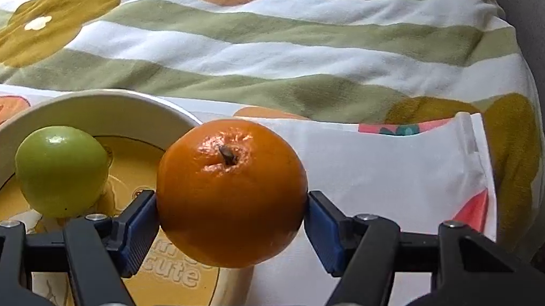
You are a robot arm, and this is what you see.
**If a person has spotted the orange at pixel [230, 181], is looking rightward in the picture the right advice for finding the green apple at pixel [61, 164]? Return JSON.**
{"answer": "no"}

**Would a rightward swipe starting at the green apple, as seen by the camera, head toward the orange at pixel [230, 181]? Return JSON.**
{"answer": "yes"}

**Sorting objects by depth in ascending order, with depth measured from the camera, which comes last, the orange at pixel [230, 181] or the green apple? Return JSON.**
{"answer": "the green apple"}

